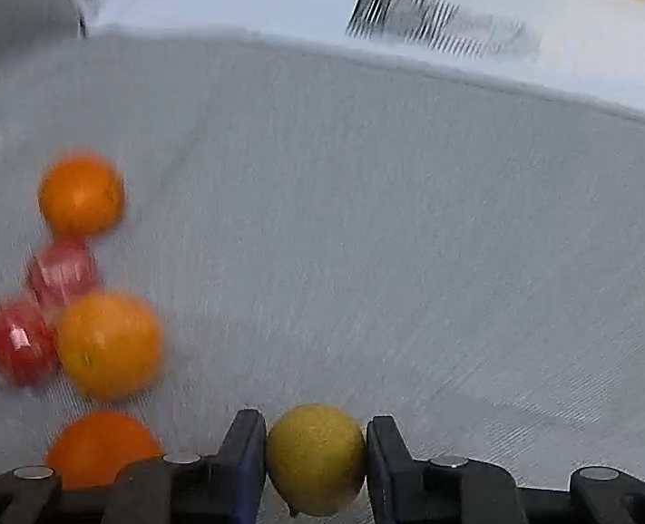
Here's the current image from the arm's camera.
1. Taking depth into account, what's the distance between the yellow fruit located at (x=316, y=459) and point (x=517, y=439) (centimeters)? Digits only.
12.8
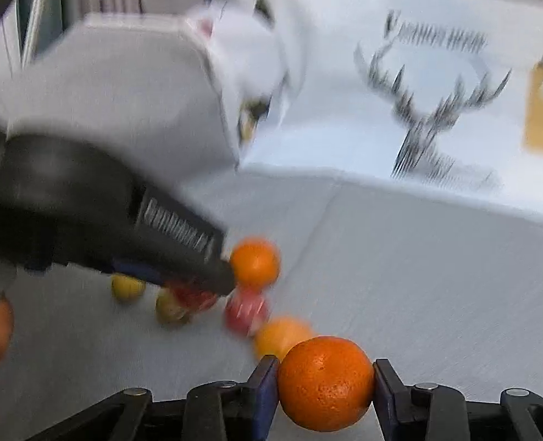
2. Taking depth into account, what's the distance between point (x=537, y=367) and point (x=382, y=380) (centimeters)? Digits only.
18.9
